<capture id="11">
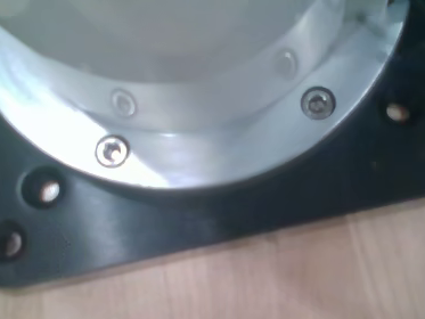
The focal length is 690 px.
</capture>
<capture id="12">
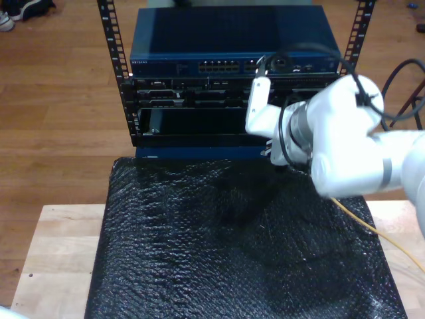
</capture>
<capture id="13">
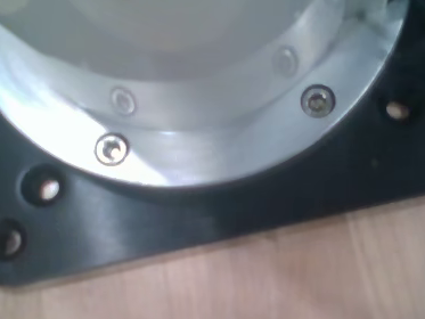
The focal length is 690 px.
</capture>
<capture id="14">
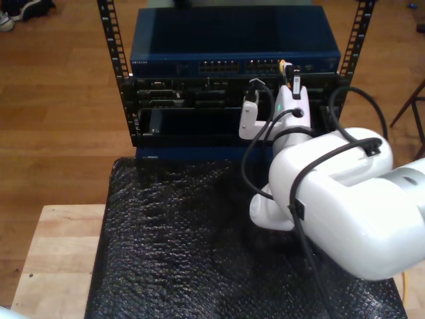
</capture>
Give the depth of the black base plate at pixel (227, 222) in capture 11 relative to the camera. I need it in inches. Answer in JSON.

{"estimate_in": 7.2}

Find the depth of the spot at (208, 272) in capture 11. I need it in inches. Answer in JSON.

{"estimate_in": 7.3}

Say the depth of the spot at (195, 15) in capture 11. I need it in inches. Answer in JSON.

{"estimate_in": 5.0}

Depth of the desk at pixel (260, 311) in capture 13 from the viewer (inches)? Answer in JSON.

{"estimate_in": 7.1}

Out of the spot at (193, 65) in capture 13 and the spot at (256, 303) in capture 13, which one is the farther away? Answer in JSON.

{"estimate": "spot at (256, 303) in capture 13"}

